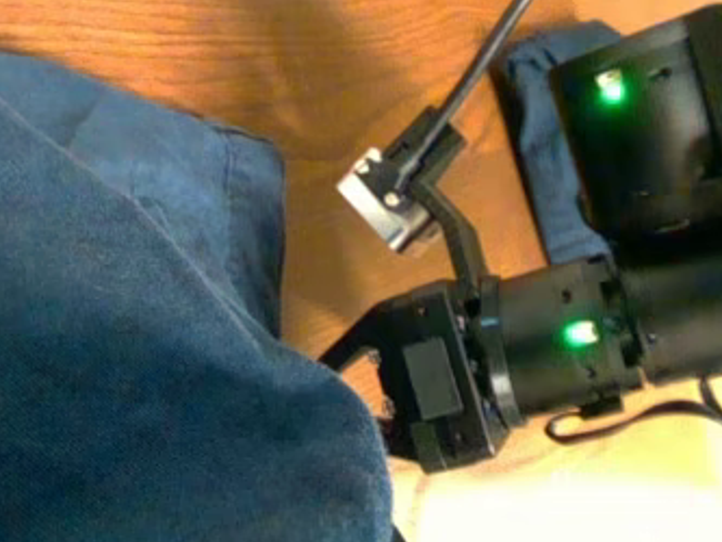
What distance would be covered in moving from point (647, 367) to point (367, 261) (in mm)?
209

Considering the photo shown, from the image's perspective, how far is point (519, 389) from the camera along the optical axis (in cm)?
25.6

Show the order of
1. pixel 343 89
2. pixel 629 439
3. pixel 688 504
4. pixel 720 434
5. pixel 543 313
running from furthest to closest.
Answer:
pixel 720 434, pixel 688 504, pixel 629 439, pixel 343 89, pixel 543 313

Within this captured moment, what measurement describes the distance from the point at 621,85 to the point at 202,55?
0.720 ft

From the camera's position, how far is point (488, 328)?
259 millimetres

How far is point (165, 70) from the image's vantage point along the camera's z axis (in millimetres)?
344

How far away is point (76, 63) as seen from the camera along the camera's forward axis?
307mm

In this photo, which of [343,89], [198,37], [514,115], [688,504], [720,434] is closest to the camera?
[198,37]

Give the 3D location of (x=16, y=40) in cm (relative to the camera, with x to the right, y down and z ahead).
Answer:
(-14.0, -9.4, 28.7)

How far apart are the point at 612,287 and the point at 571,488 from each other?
360 millimetres

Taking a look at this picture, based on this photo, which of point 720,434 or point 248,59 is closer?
point 248,59

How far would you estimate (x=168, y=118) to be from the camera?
0.316 meters

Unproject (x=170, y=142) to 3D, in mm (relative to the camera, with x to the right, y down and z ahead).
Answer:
(-84, -57, 312)

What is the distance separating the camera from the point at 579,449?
58.5 centimetres

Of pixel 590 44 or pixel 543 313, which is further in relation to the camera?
pixel 590 44

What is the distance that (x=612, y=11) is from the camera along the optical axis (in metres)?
0.799

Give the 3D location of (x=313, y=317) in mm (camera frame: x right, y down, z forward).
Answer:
(-26, 25, 381)

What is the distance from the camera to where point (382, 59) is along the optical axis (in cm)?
49.2

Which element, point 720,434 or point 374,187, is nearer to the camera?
point 374,187

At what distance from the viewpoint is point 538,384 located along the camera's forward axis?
0.836 feet

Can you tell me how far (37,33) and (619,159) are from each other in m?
0.236

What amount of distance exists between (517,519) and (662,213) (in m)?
0.319

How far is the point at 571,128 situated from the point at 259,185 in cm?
16.3
